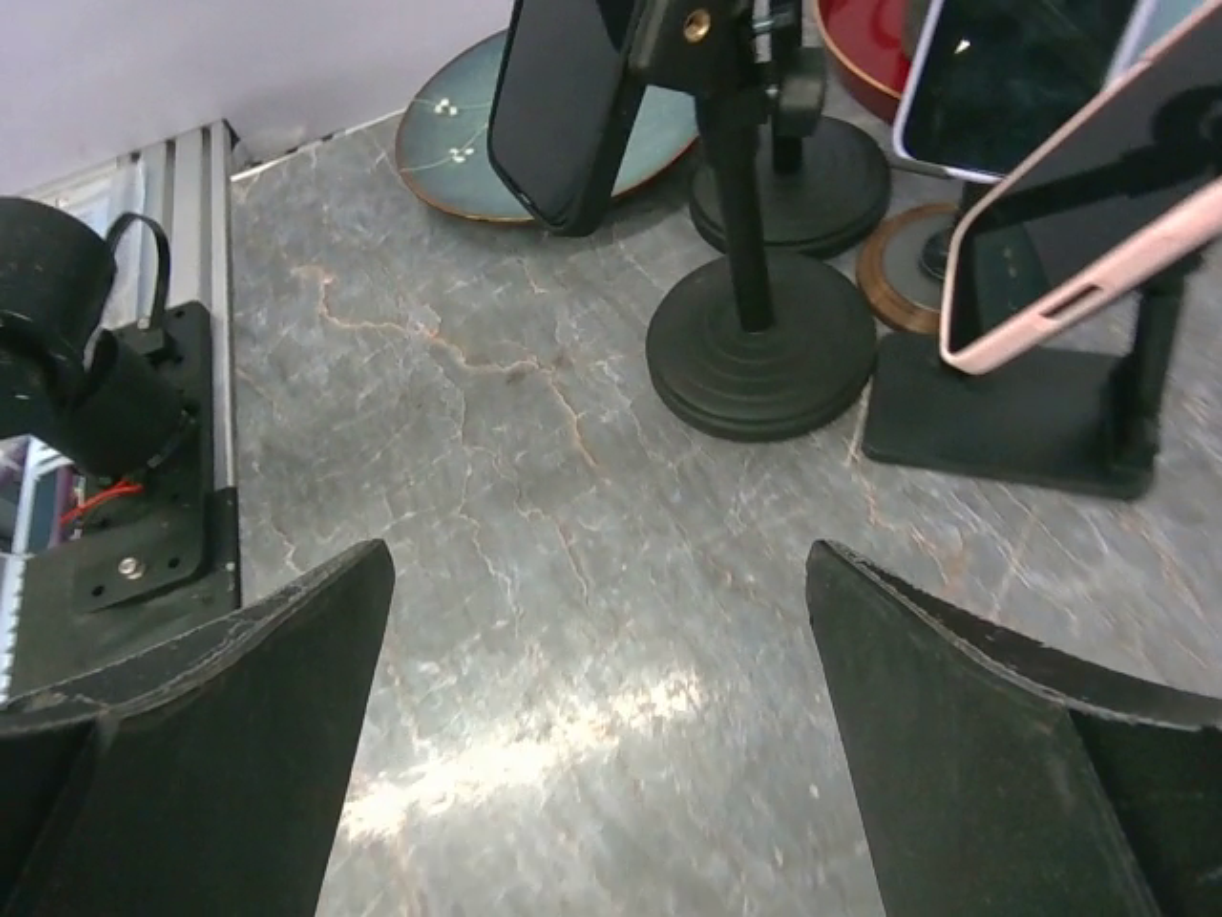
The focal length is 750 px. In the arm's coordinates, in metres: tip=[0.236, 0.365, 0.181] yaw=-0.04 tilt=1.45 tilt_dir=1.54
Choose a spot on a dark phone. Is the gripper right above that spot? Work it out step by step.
Dark phone: at (1142, 153)
Going straight down, the gripper lands at: (671, 752)
Offset right in the picture ~ 0.157 m
Offset up in the picture ~ 0.124 m
Picture right, in the arm's axes = (cos(yaw), sin(yaw)) = (cos(-0.04), sin(-0.04)) = (0.999, -0.040)
Picture up, in the arm's axes = (-sin(yaw), cos(yaw)) = (0.040, 0.999)
Move = offset right * picture right + offset up * picture up = 0.157 * (0.999, -0.040) + 0.124 * (0.040, 0.999) = (0.162, 0.118) m
Goal = tip + move = (0.236, 0.365) + (0.162, 0.118) = (0.398, 0.483) m
Distance to move = sqrt(0.162**2 + 0.118**2) = 0.200 m
Lined up (within 0.02 m)? 0.200 >= 0.02, so no
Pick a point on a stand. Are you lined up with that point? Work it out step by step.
Stand: at (1062, 419)
Going straight down, the gripper lands at: (671, 752)
Offset right in the picture ~ 0.178 m
Offset up in the picture ~ 0.124 m
Picture right, in the arm's axes = (cos(yaw), sin(yaw)) = (cos(-0.04), sin(-0.04)) = (0.999, -0.040)
Picture up, in the arm's axes = (-sin(yaw), cos(yaw)) = (0.040, 0.999)
Move = offset right * picture right + offset up * picture up = 0.178 * (0.999, -0.040) + 0.124 * (0.040, 0.999) = (0.183, 0.117) m
Goal = tip + move = (0.236, 0.365) + (0.183, 0.117) = (0.419, 0.482) m
Distance to move = sqrt(0.183**2 + 0.117**2) = 0.217 m
Lined up (within 0.02 m)? 0.217 >= 0.02, so no
